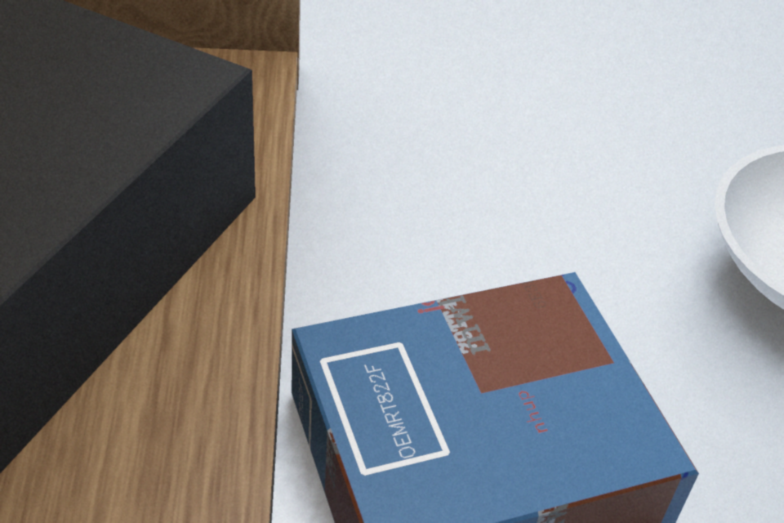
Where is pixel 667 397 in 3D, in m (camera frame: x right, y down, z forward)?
(0.080, 0.039, 0.315)

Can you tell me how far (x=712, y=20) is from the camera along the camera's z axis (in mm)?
461

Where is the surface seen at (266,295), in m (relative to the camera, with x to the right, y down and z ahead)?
(-0.036, 0.010, 0.310)

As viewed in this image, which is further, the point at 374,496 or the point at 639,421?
the point at 639,421

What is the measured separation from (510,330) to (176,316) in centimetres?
9.2

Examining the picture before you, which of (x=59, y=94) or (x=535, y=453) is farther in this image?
(x=59, y=94)

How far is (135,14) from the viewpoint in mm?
382

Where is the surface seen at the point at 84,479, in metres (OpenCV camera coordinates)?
(-0.074, 0.053, 0.263)

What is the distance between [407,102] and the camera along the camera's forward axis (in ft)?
1.33

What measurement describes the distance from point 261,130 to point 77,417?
125mm

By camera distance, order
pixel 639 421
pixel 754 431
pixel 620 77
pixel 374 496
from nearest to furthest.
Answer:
1. pixel 374 496
2. pixel 639 421
3. pixel 754 431
4. pixel 620 77

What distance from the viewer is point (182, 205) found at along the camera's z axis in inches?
11.63

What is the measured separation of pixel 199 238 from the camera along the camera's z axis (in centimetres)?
31.2

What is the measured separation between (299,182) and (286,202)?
34 mm

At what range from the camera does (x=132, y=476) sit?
10.42 inches

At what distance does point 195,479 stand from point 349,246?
108 mm

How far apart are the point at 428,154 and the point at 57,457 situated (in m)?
0.17

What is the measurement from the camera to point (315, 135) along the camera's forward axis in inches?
15.31

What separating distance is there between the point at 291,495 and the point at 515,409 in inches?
2.48

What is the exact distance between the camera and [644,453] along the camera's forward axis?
265 mm

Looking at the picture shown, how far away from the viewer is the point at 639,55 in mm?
439

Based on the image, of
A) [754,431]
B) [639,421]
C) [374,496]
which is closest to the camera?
[374,496]
